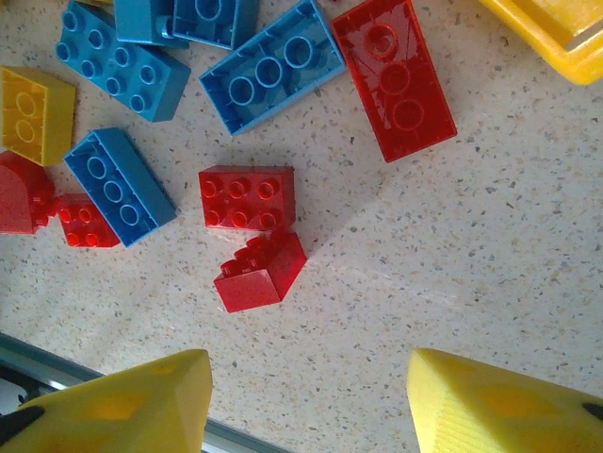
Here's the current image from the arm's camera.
Where should a robot be, right or left of the blue brick at pixel (114, 175), to push it away from the side edge of the picture it's nearest? left
Does the long red lego at pixel (241, 197) sit sideways between the blue brick at pixel (114, 175) and the image's left edge? no
